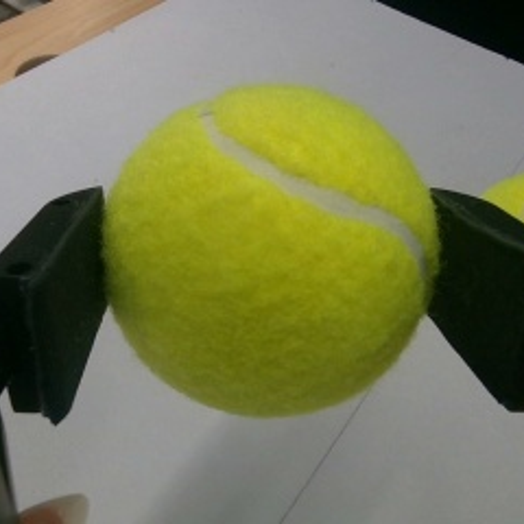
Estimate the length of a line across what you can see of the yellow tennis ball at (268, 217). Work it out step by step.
Actual span ≈ 5.3 cm
Edge pixels: (258, 86), (284, 415)
Span in the image = √((284 − 258)² + (415 − 86)²) = 330 px
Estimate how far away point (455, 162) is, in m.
0.306
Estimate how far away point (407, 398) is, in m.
0.212
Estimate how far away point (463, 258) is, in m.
0.091
